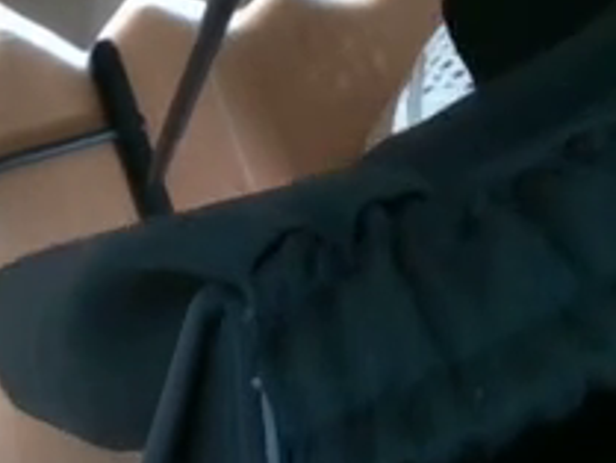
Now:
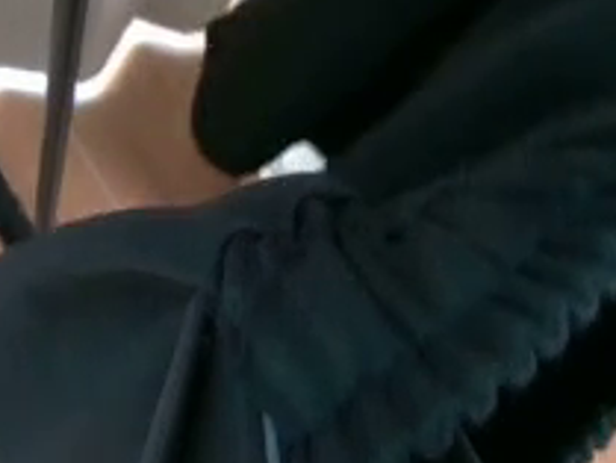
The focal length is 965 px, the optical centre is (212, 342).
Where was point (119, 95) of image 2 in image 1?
[259, 34]
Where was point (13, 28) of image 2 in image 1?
out of view
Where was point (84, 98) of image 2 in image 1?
[233, 27]
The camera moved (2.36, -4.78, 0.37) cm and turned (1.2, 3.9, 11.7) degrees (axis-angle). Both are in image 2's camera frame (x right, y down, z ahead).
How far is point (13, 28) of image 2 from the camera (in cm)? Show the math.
Match in image 1: out of view, so can't triangulate
Depth ≈ 117.9 cm
